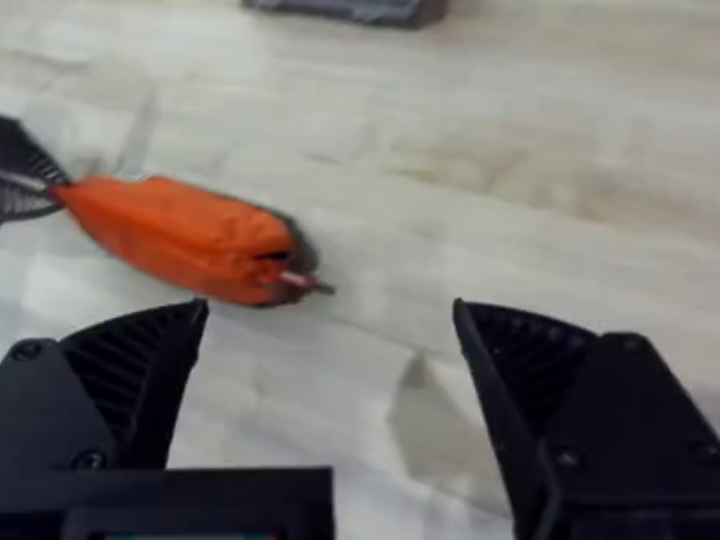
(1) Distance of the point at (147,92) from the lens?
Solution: roughly 56.4 centimetres
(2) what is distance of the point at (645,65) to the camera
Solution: roughly 44.0 centimetres
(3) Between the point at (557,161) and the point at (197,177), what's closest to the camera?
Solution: the point at (557,161)
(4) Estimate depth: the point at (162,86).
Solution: roughly 56.1 centimetres
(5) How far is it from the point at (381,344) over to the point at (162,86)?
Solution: roughly 35.8 centimetres
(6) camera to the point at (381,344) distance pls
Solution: roughly 44.1 centimetres
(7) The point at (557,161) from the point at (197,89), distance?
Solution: roughly 35.2 centimetres
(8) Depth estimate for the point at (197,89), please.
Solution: roughly 54.8 centimetres
